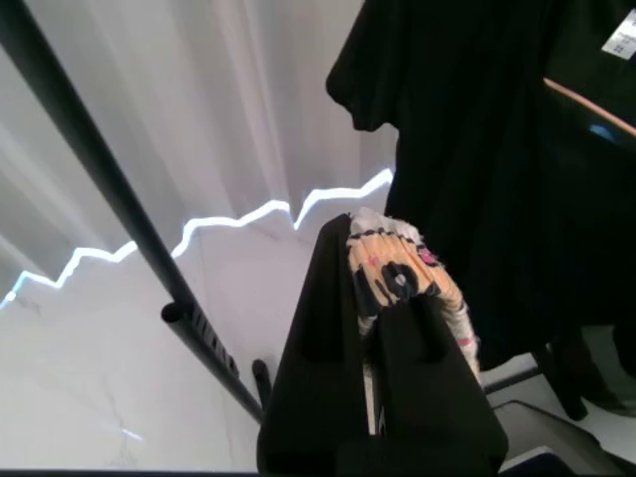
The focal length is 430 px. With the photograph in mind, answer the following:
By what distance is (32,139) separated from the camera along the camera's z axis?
3.130 ft

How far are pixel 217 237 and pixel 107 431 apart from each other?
0.623 metres

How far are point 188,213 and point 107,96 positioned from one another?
0.477 metres

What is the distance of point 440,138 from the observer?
485mm

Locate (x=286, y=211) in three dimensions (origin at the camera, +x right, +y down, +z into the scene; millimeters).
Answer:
(-102, -89, 1423)

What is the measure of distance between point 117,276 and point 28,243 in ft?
0.832

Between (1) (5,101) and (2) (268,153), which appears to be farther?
(2) (268,153)

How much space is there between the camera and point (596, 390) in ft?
3.242

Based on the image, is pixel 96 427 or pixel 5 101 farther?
pixel 96 427

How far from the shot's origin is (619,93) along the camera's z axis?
342 mm

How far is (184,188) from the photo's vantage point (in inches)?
49.79

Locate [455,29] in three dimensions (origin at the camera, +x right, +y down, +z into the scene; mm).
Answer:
(127, -193, 396)

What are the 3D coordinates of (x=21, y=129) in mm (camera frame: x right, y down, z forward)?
(-643, -238, 928)

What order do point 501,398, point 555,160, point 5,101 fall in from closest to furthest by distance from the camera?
point 555,160 → point 5,101 → point 501,398

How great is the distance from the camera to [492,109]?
42.0 cm

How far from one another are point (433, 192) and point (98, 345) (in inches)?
42.53

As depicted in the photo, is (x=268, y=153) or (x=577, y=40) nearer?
(x=577, y=40)

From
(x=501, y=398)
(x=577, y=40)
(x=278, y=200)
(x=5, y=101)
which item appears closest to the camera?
(x=577, y=40)

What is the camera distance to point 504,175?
456 mm

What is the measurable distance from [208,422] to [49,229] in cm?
70.0

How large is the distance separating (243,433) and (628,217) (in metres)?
0.973

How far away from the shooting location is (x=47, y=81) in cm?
22.4

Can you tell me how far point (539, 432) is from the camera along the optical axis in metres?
0.827
